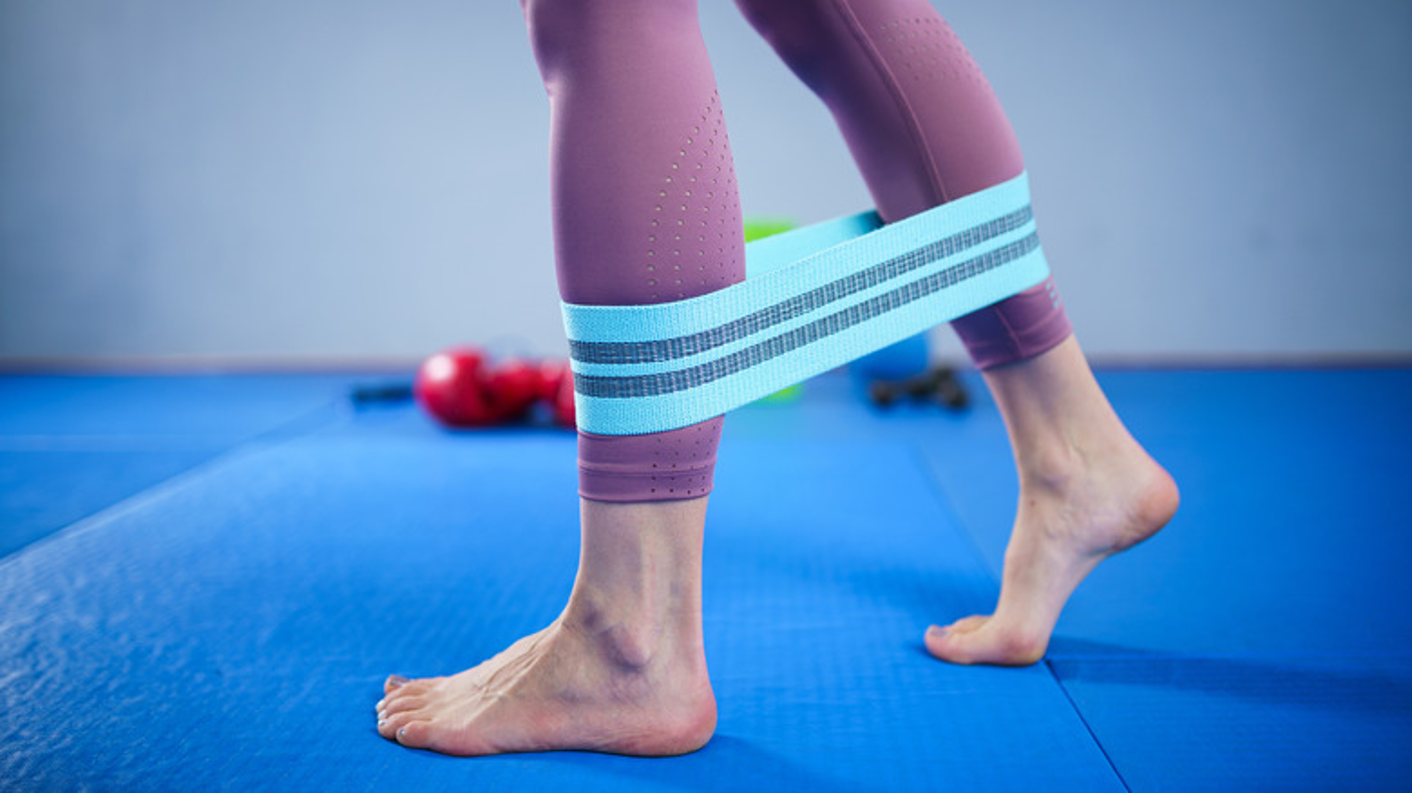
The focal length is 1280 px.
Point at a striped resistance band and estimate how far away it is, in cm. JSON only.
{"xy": [799, 312], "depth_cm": 90.5}
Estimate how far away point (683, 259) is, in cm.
84.5
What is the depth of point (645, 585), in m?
0.886
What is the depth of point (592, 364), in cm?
86.7
